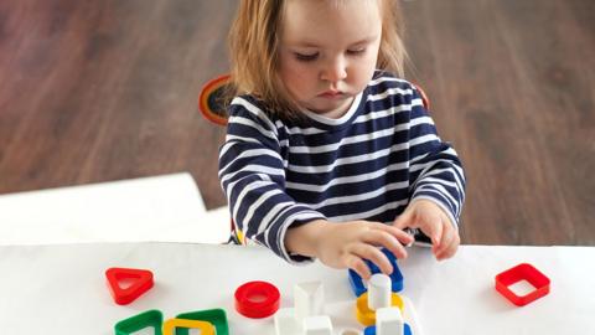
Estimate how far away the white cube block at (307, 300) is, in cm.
113.1
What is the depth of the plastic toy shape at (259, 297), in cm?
118.7
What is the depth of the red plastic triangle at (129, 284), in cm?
120.9
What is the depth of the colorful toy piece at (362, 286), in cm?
119.8
